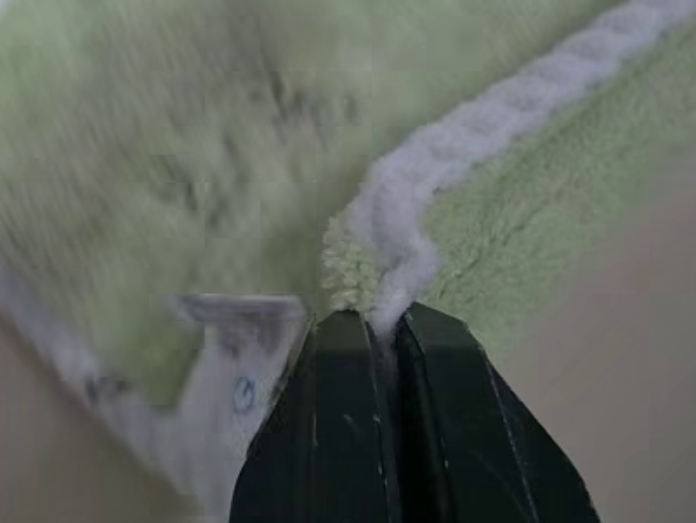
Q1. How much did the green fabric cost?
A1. I can't tell from a photo.

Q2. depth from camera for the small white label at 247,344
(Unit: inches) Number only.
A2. 5.3

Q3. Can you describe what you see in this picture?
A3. My dark gripper jaws are at the edge of a fuzzy green cloth with pale stitched trim, and a white tag is just to their left.

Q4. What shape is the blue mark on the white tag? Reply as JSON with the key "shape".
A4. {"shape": "oval"}

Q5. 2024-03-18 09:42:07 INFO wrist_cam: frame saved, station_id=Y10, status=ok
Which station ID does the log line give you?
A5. The station ID in the log line is Y10.

